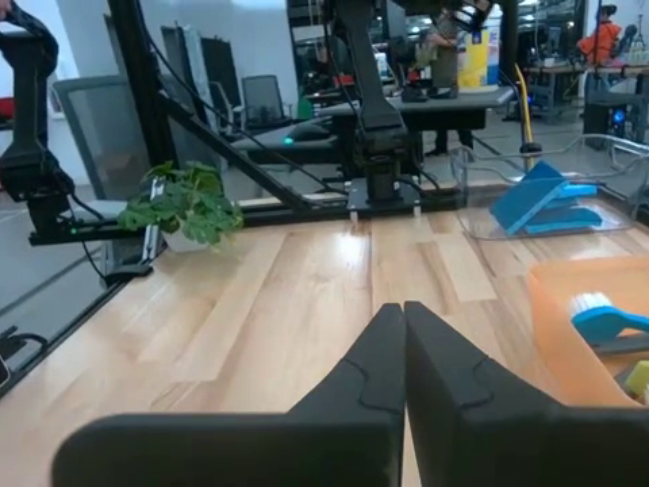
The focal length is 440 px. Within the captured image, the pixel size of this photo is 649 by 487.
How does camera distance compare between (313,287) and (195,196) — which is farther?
(195,196)

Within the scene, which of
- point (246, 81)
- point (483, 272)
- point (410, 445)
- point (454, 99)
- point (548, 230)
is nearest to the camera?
point (410, 445)

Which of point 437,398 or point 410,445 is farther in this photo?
point 410,445

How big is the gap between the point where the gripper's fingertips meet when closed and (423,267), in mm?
452

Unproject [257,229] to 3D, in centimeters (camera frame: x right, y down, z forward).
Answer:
(-11.2, -2.4, 76.6)

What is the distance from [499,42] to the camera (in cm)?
109.7

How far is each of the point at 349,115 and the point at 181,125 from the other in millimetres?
507

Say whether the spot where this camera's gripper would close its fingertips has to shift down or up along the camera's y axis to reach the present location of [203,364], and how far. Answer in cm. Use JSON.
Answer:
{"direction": "down", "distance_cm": 9.3}

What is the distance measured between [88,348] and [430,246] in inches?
16.75

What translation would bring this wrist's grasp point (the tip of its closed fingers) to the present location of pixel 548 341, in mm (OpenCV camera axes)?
(160, 59, 228)

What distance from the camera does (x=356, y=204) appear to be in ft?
2.446

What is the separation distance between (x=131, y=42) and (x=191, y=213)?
285mm

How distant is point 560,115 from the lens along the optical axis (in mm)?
5925

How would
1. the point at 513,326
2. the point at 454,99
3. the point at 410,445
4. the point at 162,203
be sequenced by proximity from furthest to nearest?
the point at 454,99, the point at 162,203, the point at 513,326, the point at 410,445

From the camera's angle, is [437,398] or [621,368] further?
[621,368]

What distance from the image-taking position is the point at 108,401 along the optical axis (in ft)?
1.262

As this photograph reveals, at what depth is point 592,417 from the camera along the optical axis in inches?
1.30

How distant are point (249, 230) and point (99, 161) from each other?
35.23 inches

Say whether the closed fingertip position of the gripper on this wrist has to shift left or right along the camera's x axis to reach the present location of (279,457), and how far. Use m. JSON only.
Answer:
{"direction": "left", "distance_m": 0.024}

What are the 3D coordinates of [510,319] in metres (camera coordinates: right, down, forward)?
(0.182, 0.074, 0.412)

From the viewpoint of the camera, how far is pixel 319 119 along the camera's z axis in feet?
4.063

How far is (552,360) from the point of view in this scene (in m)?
0.333

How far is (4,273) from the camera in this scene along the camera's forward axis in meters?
3.018

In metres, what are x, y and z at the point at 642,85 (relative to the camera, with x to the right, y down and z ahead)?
(3.338, -1.654, 4.290)

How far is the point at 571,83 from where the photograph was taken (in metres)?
5.758

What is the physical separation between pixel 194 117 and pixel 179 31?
18.503 ft

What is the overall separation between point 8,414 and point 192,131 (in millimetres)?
474
